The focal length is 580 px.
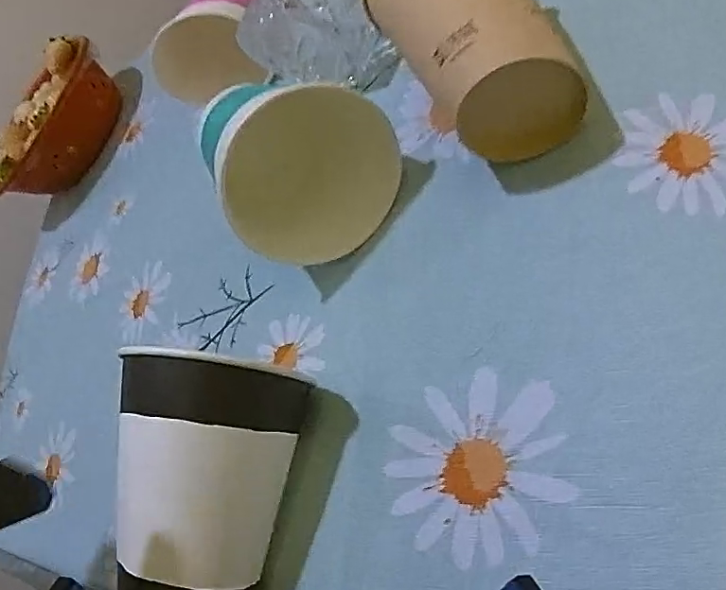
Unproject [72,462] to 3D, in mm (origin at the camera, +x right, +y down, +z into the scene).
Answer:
(-188, 103, 330)

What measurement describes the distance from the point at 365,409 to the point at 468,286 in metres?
0.059

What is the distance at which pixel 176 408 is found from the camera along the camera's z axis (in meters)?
0.181

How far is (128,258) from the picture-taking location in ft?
1.244

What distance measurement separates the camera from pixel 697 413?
0.144 meters

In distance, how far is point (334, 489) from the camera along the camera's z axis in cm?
20.6

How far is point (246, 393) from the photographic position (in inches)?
7.37

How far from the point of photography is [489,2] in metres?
0.181

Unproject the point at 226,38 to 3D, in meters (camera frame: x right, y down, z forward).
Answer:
(-0.075, -0.160, 0.323)

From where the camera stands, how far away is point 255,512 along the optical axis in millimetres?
193

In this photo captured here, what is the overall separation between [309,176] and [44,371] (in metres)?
0.312

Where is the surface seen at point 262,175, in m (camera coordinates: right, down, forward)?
(-0.036, -0.045, 0.212)

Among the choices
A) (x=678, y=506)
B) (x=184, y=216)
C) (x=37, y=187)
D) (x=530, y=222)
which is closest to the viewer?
(x=678, y=506)

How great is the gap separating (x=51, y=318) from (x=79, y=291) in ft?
0.148

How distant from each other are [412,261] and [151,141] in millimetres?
297

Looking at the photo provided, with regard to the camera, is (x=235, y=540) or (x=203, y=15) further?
(x=203, y=15)

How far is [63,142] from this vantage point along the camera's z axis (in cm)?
46.1

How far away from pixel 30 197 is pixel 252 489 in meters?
0.809

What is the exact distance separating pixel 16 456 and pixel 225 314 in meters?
0.256

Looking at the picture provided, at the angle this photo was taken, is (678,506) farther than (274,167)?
No

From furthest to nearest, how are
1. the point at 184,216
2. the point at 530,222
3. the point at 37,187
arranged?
the point at 37,187 > the point at 184,216 > the point at 530,222

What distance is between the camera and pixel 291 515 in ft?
0.696

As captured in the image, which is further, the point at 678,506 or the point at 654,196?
the point at 654,196
